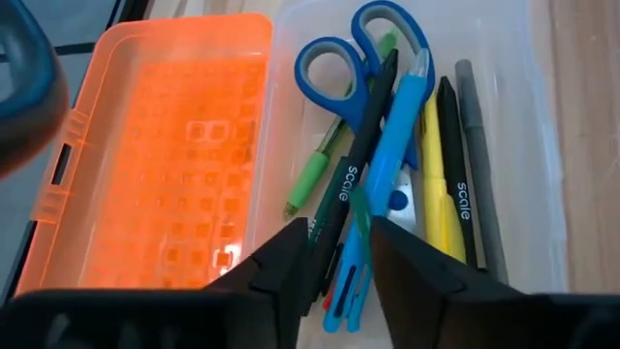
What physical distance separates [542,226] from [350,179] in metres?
0.094

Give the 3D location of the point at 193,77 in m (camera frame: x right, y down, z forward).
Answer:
(-0.091, -0.077, 0.240)

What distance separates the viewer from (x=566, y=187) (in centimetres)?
15.0

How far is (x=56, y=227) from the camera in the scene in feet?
0.655

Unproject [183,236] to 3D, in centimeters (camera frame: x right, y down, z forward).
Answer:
(-8.3, 3.8, 20.2)

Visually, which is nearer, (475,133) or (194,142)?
(475,133)

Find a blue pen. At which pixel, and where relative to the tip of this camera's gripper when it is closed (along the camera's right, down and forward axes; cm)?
[396, 145], offset (3.1, -3.4, 4.3)

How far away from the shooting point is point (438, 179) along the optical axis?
155mm

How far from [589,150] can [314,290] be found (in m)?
0.152

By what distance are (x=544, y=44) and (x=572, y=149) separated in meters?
0.063

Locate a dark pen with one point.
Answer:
(353, 166)

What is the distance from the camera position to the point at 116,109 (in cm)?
23.7

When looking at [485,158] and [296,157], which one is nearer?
[485,158]

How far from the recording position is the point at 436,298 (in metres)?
0.061

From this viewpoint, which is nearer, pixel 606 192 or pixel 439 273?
pixel 439 273

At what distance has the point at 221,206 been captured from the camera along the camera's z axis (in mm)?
200

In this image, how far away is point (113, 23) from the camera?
0.289 m

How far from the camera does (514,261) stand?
0.148 metres

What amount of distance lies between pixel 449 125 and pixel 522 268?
0.251 feet
